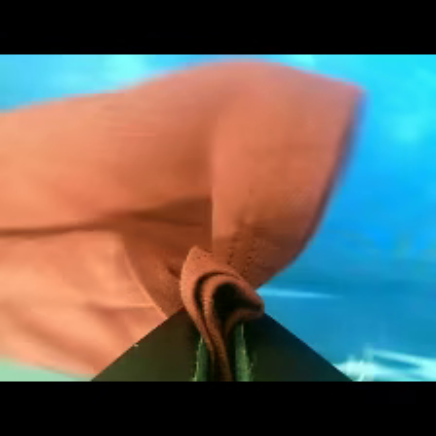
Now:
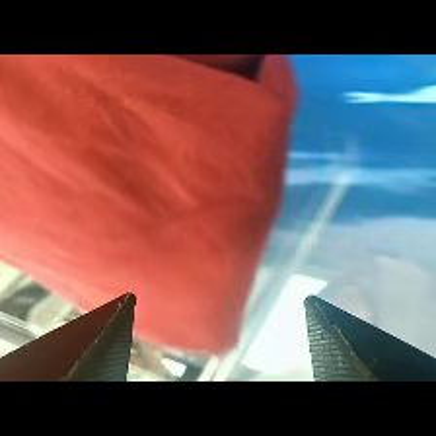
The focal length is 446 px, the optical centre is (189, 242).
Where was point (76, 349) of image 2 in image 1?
on the gripper
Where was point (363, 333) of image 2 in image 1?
on the gripper
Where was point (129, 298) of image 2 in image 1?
on the gripper
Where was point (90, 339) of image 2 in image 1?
on the gripper
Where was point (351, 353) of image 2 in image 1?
on the gripper
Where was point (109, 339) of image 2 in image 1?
on the gripper
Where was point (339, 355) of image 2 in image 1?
on the gripper
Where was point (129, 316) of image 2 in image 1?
on the gripper
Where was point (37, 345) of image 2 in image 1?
on the gripper
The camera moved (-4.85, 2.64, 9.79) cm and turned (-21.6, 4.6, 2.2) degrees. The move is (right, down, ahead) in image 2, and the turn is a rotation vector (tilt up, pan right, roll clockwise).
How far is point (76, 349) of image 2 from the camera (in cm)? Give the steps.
In image 1: it moves with the camera, so can't triangulate
Estimated depth ≈ 12.1 cm
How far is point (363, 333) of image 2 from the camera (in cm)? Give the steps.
In image 1: it moves with the camera, so can't triangulate
Estimated depth ≈ 12.9 cm
